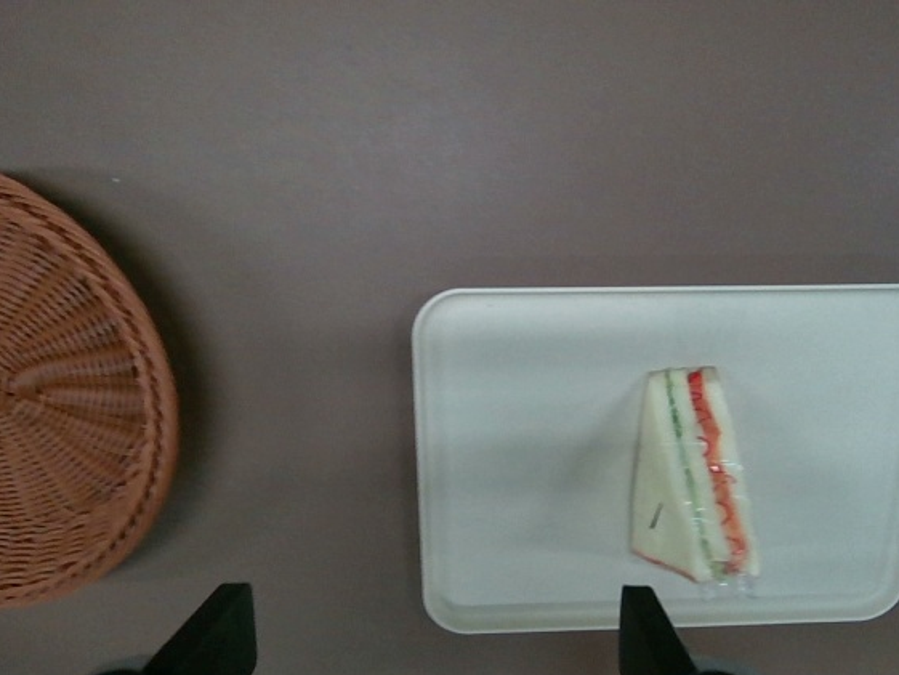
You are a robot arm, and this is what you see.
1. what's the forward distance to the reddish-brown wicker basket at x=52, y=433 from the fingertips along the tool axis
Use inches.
about 10.6 in
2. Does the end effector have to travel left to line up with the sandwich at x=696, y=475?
no
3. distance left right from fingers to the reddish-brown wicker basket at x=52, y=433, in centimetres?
left: 29.1 cm
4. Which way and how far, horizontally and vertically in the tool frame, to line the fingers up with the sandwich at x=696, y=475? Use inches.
right: 5.7 in, down: 1.5 in
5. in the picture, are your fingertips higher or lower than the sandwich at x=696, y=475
lower
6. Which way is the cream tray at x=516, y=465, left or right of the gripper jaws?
right
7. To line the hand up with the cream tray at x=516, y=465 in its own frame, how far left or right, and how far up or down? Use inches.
right: 1.4 in, down: 2.0 in
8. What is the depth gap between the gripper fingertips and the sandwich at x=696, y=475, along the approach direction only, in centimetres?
about 22.5 cm
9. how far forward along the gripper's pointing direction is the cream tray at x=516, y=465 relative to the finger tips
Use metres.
about 0.291 m
